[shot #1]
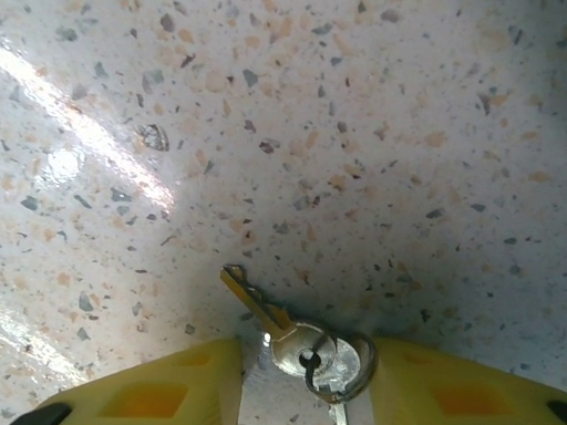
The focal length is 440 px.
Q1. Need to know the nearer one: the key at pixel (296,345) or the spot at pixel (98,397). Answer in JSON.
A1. {"estimate": "spot at pixel (98,397)"}

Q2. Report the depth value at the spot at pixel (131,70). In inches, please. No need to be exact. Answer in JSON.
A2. {"estimate_in": 3}

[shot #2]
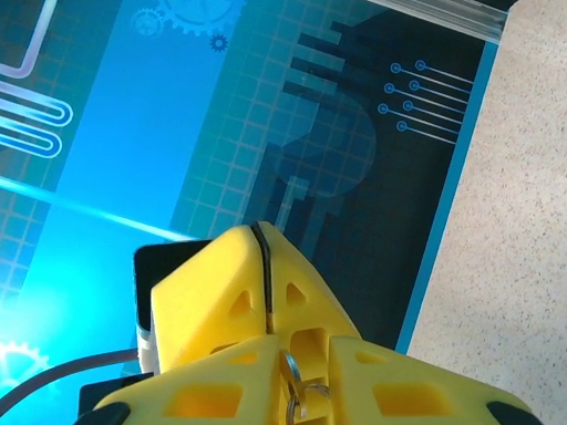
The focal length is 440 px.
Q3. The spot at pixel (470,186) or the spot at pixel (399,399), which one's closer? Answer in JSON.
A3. {"estimate": "spot at pixel (399,399)"}

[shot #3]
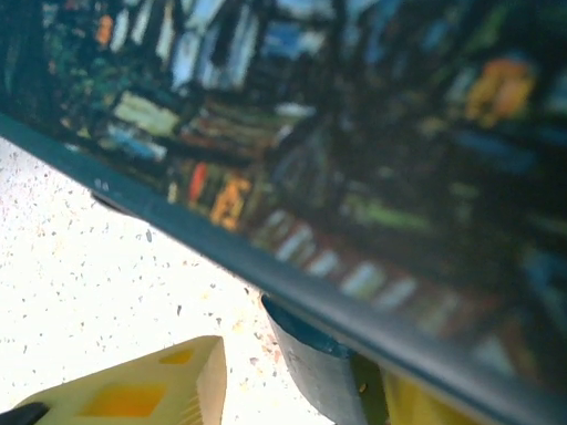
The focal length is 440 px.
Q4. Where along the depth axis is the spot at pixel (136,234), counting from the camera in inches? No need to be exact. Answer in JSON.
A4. {"estimate_in": 6}

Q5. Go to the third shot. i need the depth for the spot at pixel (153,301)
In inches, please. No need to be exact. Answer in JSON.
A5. {"estimate_in": 6}

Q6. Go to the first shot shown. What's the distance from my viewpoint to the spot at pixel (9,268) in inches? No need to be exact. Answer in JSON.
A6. {"estimate_in": 4}

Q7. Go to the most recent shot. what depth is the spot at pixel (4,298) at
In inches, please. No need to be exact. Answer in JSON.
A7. {"estimate_in": 8}

